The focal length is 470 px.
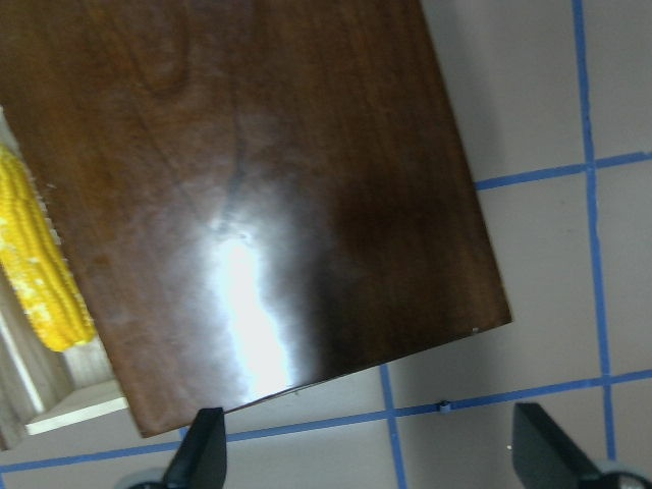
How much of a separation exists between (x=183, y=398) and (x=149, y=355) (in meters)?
0.04

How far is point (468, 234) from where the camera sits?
28.7 centimetres

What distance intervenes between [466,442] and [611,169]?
0.34m

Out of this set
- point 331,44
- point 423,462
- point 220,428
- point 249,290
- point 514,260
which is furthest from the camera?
point 423,462

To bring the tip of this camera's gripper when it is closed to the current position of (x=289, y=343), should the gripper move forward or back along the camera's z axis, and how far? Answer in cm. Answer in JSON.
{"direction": "forward", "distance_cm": 13.8}

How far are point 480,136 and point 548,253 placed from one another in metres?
0.14

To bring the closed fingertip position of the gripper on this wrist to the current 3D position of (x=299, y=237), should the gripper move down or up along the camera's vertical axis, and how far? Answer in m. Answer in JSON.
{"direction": "up", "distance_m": 0.063}

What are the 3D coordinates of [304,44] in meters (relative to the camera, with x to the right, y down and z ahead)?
(-0.014, -0.117, 0.275)

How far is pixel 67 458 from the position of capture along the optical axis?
56.3 centimetres

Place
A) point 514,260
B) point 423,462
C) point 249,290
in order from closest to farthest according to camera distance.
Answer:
point 249,290
point 514,260
point 423,462

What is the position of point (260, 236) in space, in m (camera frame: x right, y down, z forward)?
(-0.042, -0.006, 0.291)

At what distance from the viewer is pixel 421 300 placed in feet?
0.96

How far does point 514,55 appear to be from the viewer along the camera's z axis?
18.48 inches

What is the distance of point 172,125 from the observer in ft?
0.93

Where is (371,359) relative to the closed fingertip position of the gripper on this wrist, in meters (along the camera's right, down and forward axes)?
(0.014, 0.013, 0.137)

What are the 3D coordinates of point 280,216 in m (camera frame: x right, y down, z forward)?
(-0.029, -0.018, 0.289)

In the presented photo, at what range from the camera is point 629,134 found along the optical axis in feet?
1.57

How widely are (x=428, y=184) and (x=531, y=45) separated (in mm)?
283

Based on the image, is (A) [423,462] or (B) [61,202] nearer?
(B) [61,202]

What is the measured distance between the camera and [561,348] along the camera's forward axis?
517mm

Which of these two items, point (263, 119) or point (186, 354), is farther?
point (186, 354)

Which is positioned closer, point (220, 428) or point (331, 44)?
point (220, 428)

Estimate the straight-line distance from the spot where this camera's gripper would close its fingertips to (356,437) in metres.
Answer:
0.42

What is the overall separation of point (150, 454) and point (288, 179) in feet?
1.43

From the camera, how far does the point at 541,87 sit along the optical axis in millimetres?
473

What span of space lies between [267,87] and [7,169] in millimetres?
241

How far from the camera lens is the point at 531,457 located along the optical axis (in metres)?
0.13
